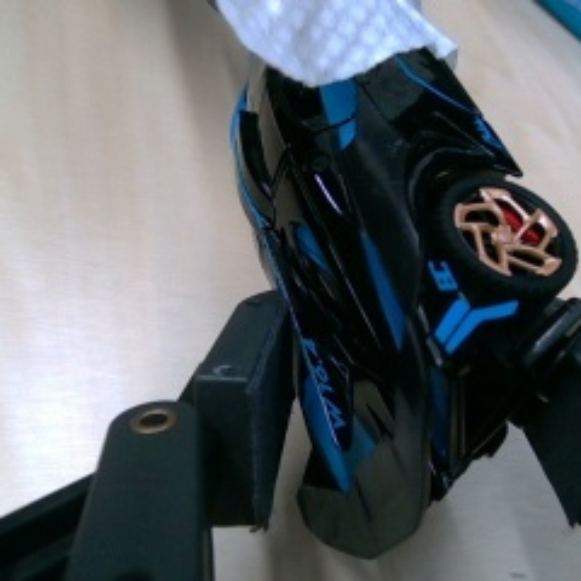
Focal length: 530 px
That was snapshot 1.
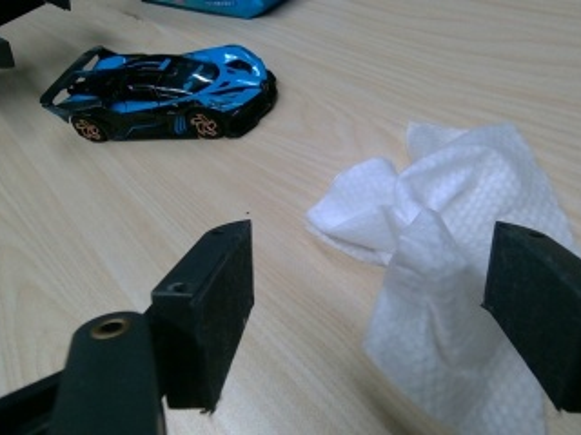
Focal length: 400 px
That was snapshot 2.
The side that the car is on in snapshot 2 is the left.
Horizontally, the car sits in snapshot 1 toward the right.
